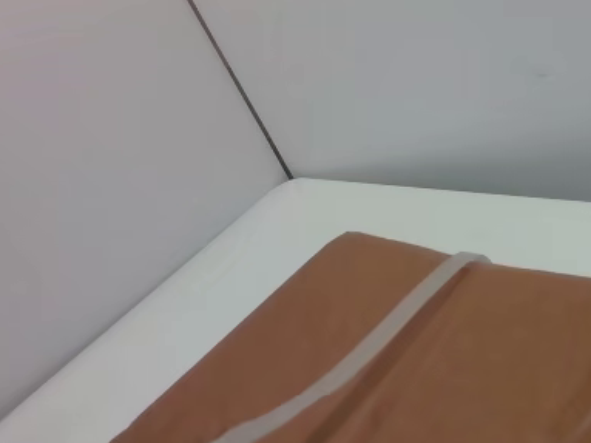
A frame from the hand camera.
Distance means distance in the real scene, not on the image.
### How much distance lies between the spot at (357, 99) and the spot at (565, 432), point to point? Tell me briefly.
It's about 23.4 in.

### Give the pixel coordinates of a strap.
(326, 388)

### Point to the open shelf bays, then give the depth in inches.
This photo doesn't show any open shelf bays.

### Which lies at a shorter distance from the camera: the spot at (505, 212) or the spot at (93, 238)? Tell me briefly.
Should be the spot at (505, 212).

